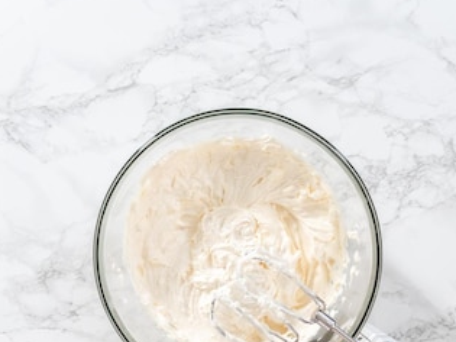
Q: If I'm looking through this camera, how far away is the bowl rim?
A: Approx. 1.12 metres
Q: Determine whether the whipped buttercream is located at a distance greater than 0.83 metres from the camera. Reply YES or NO.
A: YES
Q: The glass mixing bowl at (144,320) is less than 3 metres from camera, true? Reply YES or NO.
A: YES
